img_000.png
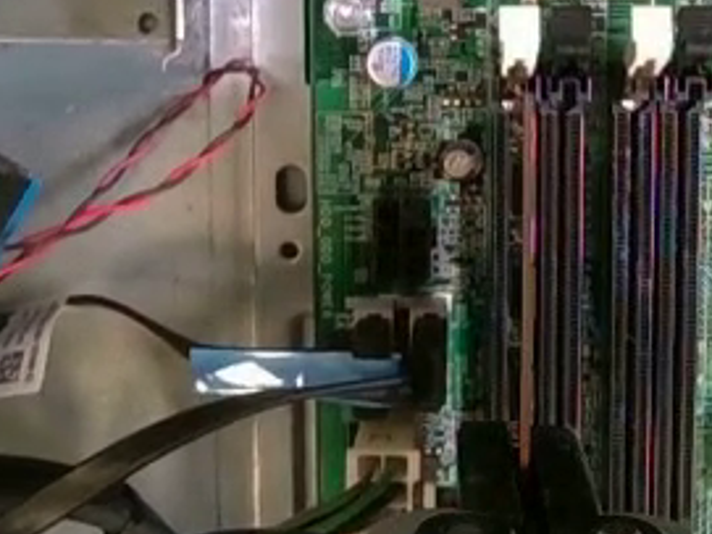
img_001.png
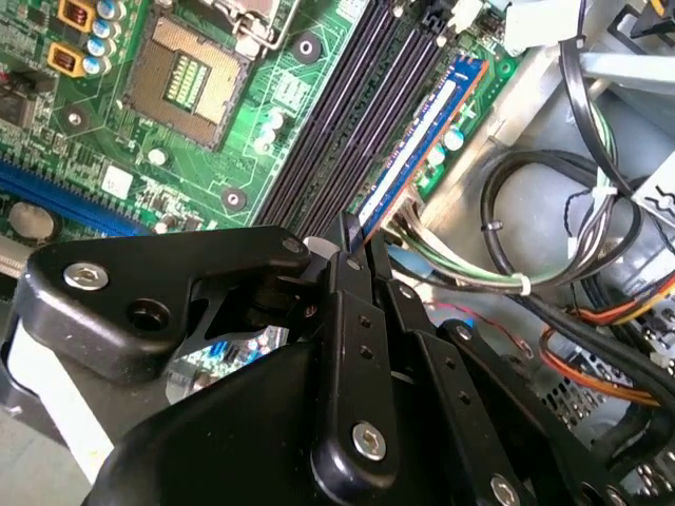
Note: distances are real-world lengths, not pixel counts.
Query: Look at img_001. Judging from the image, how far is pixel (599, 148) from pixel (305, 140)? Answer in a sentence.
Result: As the crow flies, pixel (599, 148) to pixel (305, 140) is 115 millimetres.
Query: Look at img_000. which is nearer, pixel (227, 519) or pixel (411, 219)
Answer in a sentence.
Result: Of pixel (227, 519) and pixel (411, 219), the lower depth value goes to pixel (411, 219).
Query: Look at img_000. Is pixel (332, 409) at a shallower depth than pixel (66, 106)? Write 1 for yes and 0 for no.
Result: 0
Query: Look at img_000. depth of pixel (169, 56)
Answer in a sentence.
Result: Seen from the camera, pixel (169, 56) lies at a depth of 163 millimetres.
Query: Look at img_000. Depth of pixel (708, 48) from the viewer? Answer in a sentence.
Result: Pixel (708, 48) has a depth from the camera of 156 millimetres.
